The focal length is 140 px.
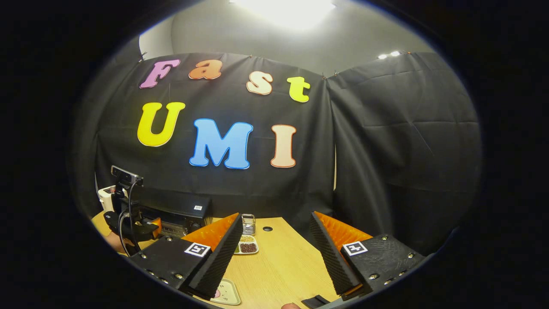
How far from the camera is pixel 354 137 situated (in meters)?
0.807

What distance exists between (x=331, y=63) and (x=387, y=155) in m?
1.198

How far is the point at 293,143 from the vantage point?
0.872 m

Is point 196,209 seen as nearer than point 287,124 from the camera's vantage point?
Yes

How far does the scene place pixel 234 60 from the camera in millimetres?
748

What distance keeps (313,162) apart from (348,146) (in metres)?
0.272

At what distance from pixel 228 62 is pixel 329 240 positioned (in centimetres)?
115.2

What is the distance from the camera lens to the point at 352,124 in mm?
821

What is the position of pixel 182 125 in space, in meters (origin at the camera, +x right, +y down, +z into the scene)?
(-0.539, -0.207, 0.645)

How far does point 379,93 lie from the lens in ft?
2.031

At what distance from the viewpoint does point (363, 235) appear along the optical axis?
0.080 metres

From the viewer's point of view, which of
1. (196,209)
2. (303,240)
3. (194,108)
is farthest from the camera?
(194,108)

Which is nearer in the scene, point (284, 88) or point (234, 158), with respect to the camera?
point (234, 158)

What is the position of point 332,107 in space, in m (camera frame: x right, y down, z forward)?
(0.455, -0.451, 0.972)

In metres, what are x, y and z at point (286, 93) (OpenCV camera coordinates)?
(0.073, -0.511, 0.876)

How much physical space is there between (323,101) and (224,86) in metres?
0.753

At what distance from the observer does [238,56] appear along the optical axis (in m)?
0.760

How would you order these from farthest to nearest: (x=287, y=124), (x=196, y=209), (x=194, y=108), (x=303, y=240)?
(x=287, y=124) > (x=194, y=108) > (x=303, y=240) > (x=196, y=209)

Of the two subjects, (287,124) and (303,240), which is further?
(287,124)

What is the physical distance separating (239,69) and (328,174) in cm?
105.8

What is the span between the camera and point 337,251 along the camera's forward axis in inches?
2.61

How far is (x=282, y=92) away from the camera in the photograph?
0.866 metres

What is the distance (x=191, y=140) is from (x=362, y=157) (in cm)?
102.4
